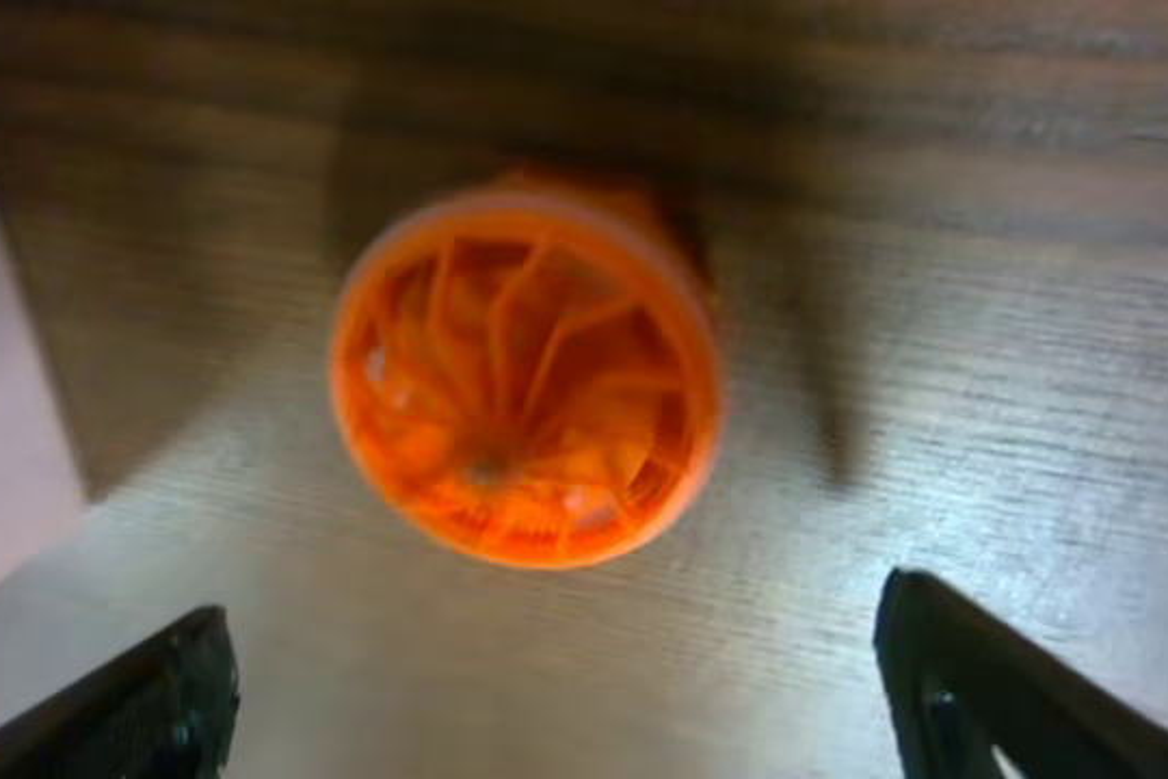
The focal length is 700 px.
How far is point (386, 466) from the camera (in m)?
0.099
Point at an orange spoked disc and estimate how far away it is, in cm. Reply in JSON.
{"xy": [526, 360], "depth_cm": 8.8}
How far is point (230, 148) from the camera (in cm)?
10.9
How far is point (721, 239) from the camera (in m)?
0.097
